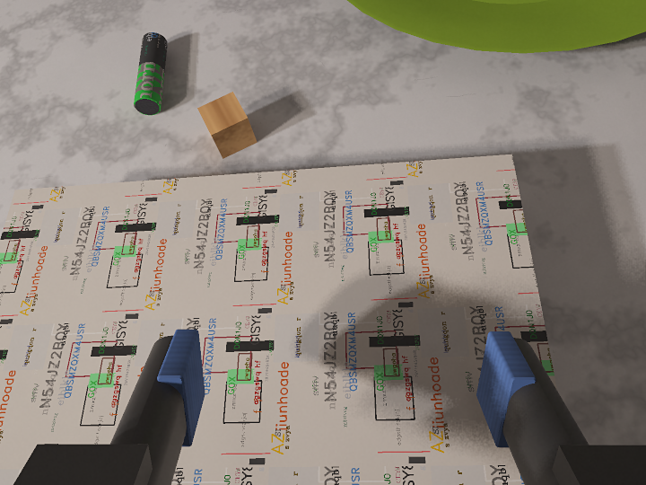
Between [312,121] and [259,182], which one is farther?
[312,121]

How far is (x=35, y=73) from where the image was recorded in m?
0.326

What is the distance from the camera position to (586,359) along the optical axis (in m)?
0.212

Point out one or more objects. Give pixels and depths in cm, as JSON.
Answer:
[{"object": "book", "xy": [282, 313], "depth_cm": 20.2}, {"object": "battery", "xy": [151, 74], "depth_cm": 29.4}, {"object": "block", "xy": [228, 125], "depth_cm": 26.3}]

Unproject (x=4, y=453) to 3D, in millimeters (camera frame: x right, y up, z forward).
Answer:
(-115, -76, 192)

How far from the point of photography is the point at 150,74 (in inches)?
11.58

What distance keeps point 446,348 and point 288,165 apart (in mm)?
129

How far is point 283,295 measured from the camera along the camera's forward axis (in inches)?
8.09

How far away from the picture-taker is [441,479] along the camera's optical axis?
0.559 ft

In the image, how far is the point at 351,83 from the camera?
0.291 meters

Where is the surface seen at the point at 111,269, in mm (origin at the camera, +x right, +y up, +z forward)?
(-88, -11, 220)

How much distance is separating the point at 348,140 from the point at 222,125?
64 mm

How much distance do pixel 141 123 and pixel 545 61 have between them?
0.222m

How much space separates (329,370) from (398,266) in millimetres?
48

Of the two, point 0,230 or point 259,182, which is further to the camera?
point 0,230

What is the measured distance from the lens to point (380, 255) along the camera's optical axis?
20.8 centimetres

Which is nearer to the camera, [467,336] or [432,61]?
[467,336]

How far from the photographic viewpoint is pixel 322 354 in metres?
0.193
